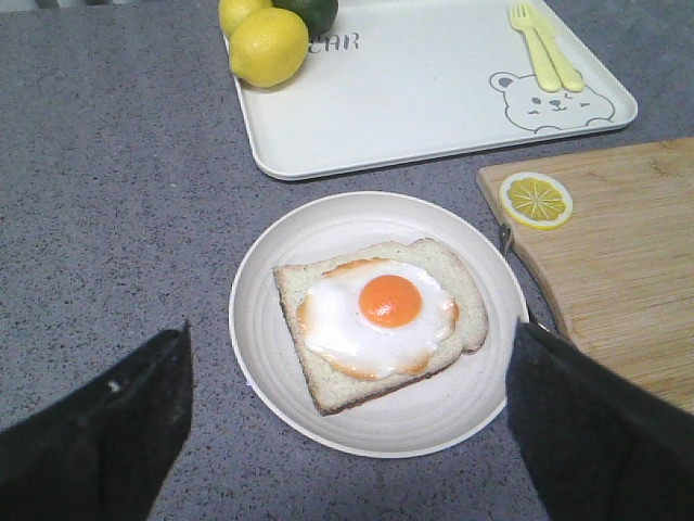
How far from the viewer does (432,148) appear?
48.4 cm

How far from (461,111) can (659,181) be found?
18.3 centimetres

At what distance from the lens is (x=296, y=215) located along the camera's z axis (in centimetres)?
39.9

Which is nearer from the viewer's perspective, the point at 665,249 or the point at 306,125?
the point at 665,249

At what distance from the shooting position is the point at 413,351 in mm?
339

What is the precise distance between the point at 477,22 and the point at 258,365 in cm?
47.1

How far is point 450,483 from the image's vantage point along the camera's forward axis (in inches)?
12.36

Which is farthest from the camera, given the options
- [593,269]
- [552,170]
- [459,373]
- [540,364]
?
[552,170]

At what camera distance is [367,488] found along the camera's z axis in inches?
12.21

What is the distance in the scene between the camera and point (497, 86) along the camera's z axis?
0.544 meters

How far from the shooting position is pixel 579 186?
45.0 cm

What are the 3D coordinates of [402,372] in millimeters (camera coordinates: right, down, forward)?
(34, 85, 332)

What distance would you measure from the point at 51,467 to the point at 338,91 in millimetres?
491

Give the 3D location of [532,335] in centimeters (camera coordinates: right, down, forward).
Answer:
(3.3, 1.8, 9.6)

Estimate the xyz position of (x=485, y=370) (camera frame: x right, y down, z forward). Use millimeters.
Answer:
(90, 88, 350)

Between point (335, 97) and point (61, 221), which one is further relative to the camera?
point (335, 97)

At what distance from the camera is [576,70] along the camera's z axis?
0.565m

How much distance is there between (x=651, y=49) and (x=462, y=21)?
0.213 m

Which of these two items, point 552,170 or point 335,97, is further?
point 335,97

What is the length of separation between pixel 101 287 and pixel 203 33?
322 mm

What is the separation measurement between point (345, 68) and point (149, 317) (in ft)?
1.048

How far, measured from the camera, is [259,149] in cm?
46.6

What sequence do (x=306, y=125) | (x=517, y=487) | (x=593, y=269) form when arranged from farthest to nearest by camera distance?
(x=306, y=125)
(x=593, y=269)
(x=517, y=487)
